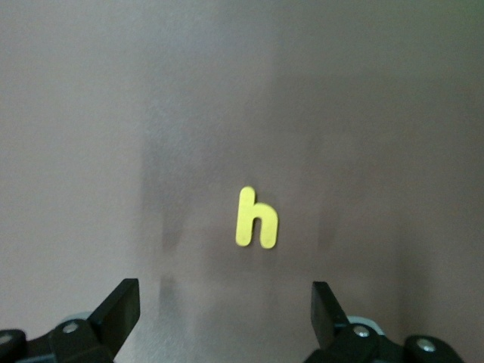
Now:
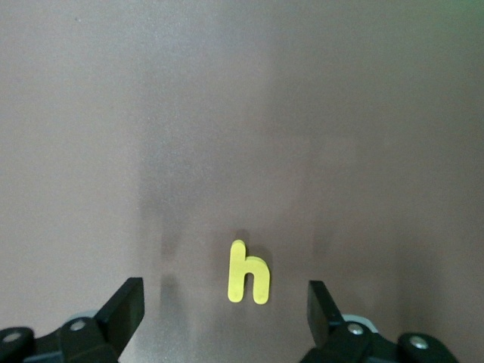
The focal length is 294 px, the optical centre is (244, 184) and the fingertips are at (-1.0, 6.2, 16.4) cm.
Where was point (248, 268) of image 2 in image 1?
[256, 212]
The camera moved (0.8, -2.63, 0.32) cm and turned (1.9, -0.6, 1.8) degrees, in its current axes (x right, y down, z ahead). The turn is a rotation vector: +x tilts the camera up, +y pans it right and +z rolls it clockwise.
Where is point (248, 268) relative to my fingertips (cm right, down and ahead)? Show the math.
Same point in image 1: (256, 212)
Lens distortion: small
With the camera's turn undone = (256, 212) rotated by (-1.9, 0.6, -1.8) degrees = (260, 221)
Shift in y = 221 − 268 = -47 px
Pixels from centre = 221 − 184 = 37 px
Depth = (focal length × move down − pixels from centre × move ahead) / shift = (294 × (-2.63) − 37 × 0.32) / (-47) = (-773.22 − 11.84) / (-47) = -785.06 / (-47) = 16.7 cm
Right of the camera = (x − centre x) × depth / focal length = (248 − 244) × 16.7 / 294 = 0.2 cm
Down from the camera = (y − centre y) × depth / focal length = (268 − 184) × 16.7 / 294 = 4.8 cm
From the fingertips = (right, down, depth) − fingertips = (0.2, 4.8, 16.7) − (-1.0, 6.2, 16.4) = (1.2, -1.4, 0.3) cm
If I closed now, would that point be between the fingertips? maybe
